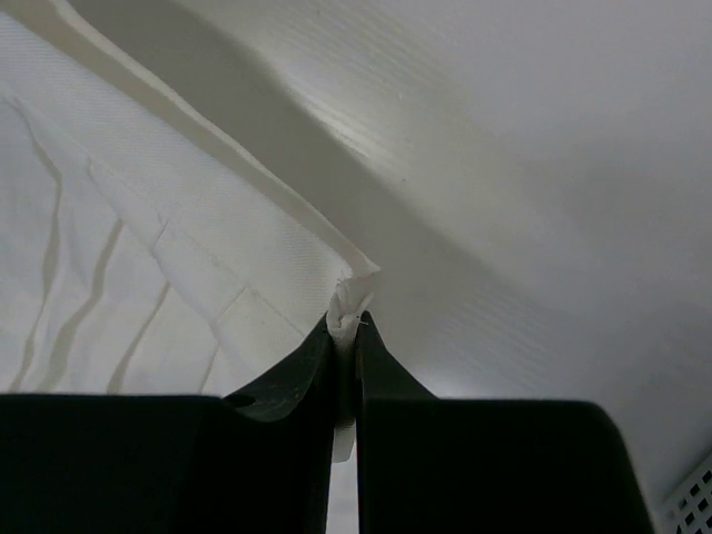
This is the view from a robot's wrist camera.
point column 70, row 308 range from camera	11.7 inches
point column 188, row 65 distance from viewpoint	9.9 inches
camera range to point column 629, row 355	9.8 inches
